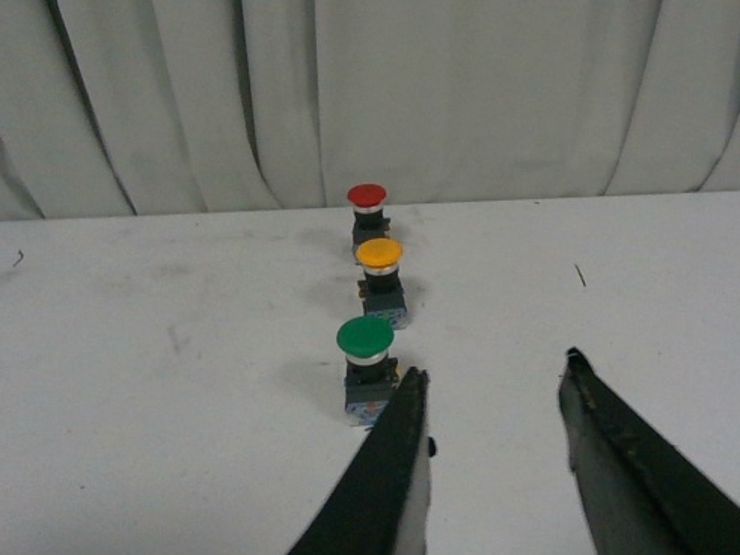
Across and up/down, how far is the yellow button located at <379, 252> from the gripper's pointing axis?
4.4cm to the left and 18.5cm down

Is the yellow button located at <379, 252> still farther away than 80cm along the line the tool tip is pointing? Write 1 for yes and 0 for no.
0

